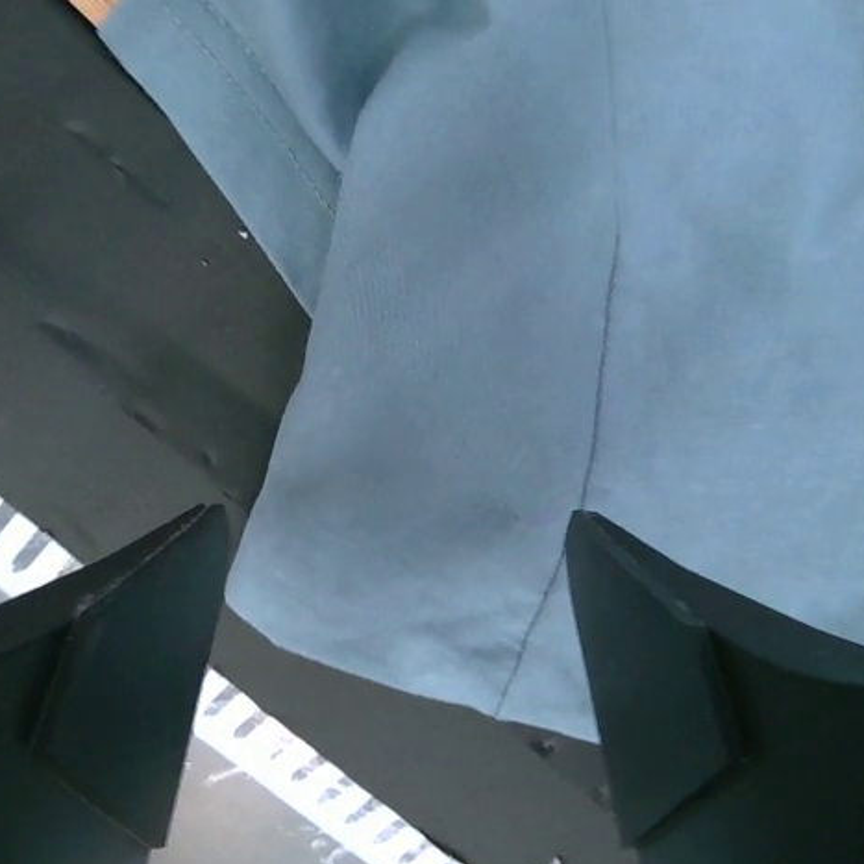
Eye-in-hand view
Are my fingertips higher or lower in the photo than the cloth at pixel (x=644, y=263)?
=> The fingertips are lower in the photo.
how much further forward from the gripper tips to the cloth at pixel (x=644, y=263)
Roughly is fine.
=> About 0.05 metres, forward only.
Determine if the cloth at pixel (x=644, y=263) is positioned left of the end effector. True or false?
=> False.
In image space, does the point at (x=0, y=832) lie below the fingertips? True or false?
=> True.
